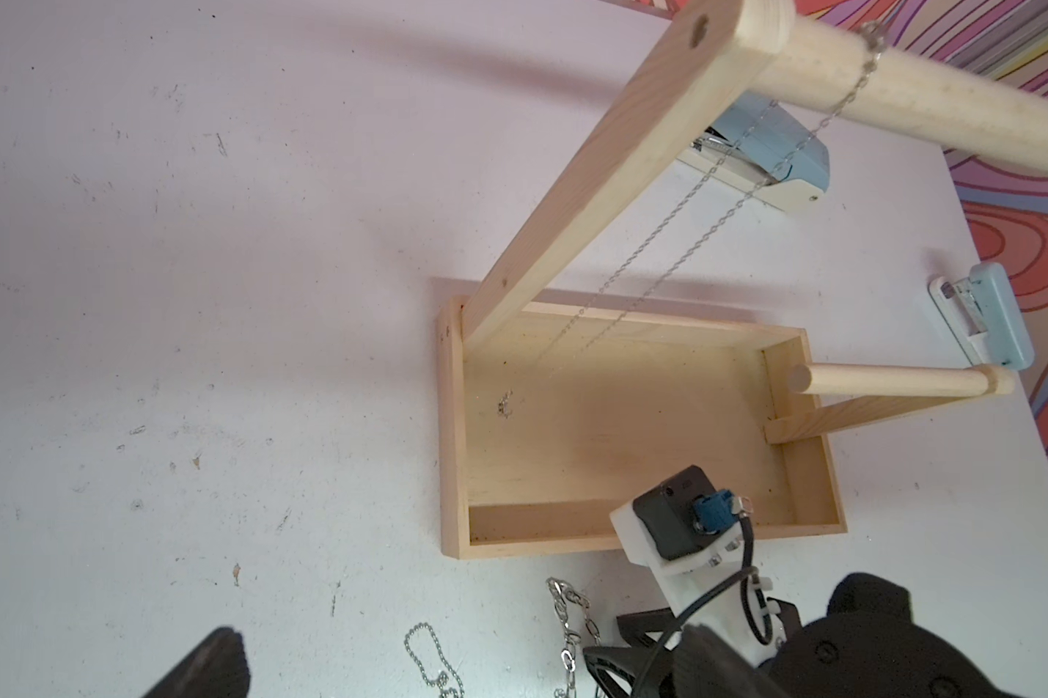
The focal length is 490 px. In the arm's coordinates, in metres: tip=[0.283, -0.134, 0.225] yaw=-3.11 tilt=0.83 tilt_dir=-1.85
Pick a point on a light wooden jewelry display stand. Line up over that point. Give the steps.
Light wooden jewelry display stand: at (590, 418)
Going straight down, the gripper lands at: (343, 582)
Gap right in the image ≈ 0.170 m
Gap up in the image ≈ 0.102 m
Image right, in the arm's axes = (cos(yaw), sin(yaw)) = (cos(-3.11), sin(-3.11)) = (-1.000, -0.032)
Image up, in the arm's axes = (-sin(yaw), cos(yaw)) = (0.032, -1.000)
Move = gap right × image right + gap up × image up = 0.170 × (-1.000, -0.032) + 0.102 × (0.032, -1.000) = (-0.167, -0.107) m
Goal = tip + move = (0.283, -0.134) + (-0.167, -0.107) = (0.116, -0.241) m
Length of the move = √((-0.167)² + (-0.107)²) = 0.198 m
Lined up before moving (within 0.02 m)? 0.198 ≥ 0.02, so no
